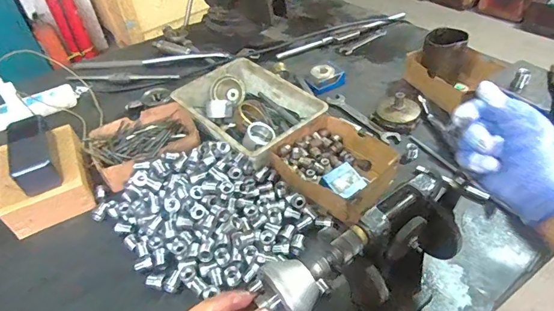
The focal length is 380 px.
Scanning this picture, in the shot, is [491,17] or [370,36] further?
[491,17]

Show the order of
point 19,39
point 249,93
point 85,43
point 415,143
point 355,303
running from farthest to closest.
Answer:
point 85,43 → point 19,39 → point 249,93 → point 415,143 → point 355,303

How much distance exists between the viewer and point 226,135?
1.984ft

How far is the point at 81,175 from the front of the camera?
0.59m

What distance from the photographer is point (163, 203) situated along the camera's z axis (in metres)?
0.56

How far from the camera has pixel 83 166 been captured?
61.9cm

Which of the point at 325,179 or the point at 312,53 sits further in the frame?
the point at 312,53

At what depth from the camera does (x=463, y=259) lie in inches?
19.46

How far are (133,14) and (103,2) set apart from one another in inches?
6.75

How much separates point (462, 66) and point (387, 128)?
0.23 m

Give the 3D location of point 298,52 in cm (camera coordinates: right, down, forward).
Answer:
(5.2, -24.4, 90.5)

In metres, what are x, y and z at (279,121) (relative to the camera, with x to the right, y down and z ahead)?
(0.004, -0.061, 0.690)

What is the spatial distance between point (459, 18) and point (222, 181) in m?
2.51

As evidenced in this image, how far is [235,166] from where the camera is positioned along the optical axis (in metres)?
0.60

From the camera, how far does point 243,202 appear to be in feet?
1.89

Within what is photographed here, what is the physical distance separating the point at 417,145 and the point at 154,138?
460mm

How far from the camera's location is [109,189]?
61.6cm

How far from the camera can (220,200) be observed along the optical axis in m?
0.56

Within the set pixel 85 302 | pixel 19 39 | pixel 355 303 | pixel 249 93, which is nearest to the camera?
pixel 355 303

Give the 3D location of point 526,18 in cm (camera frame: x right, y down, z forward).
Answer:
(148.2, -81.7, 227.2)

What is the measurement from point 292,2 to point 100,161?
0.76 metres

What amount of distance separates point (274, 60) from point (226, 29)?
0.21 meters
